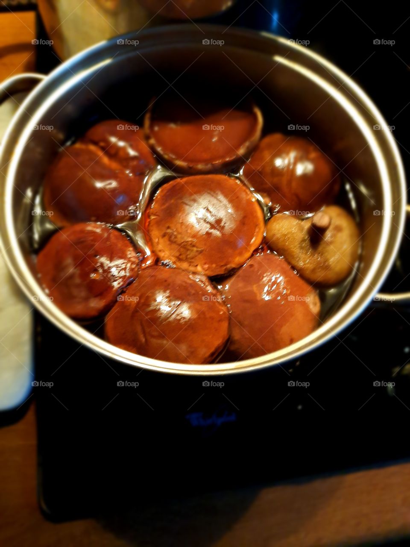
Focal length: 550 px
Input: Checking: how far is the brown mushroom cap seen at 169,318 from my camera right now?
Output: Roughly 317 mm.
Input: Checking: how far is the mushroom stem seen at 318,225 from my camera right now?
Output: Roughly 326 mm.
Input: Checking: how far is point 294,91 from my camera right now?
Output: Roughly 366 mm.
